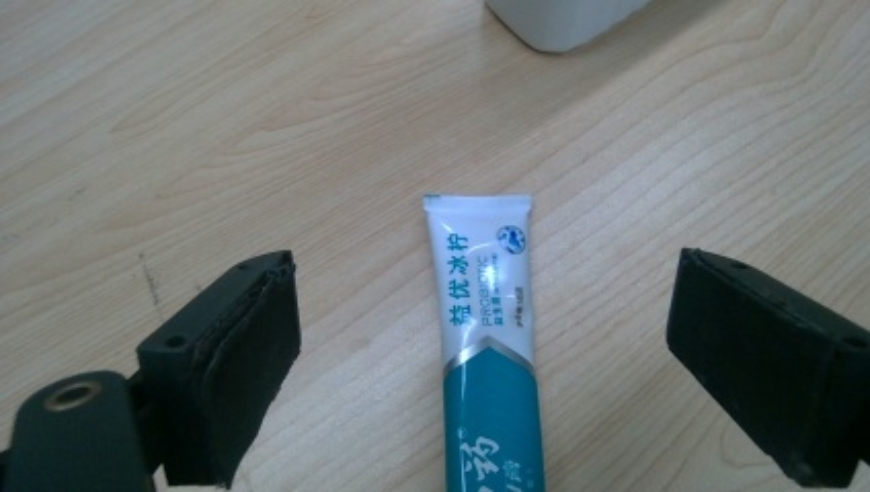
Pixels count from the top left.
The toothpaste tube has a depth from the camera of eighteen centimetres.
